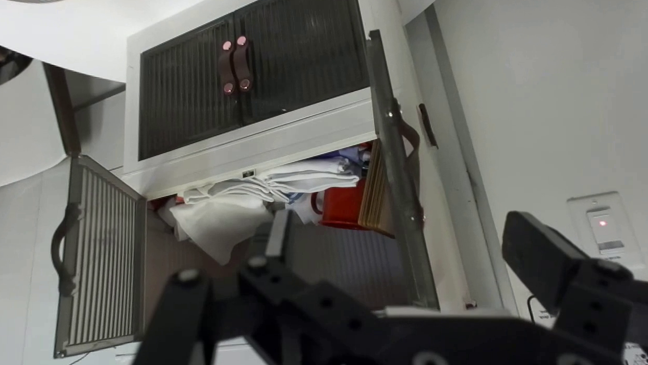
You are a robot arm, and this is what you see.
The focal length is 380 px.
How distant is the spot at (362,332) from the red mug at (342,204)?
17.2 inches or so.
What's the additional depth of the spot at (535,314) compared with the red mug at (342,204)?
I'd say 4.0 inches.
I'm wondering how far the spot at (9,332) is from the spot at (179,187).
That's roughly 37.9 inches.
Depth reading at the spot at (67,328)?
Roughly 15.1 inches from the viewpoint.
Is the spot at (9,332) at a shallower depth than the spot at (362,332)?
No
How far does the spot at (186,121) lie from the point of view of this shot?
The spot at (186,121) sits about 22.6 inches away.
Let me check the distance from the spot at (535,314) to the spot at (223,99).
About 23.5 inches, straight-line.
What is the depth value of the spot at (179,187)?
About 21.8 inches.
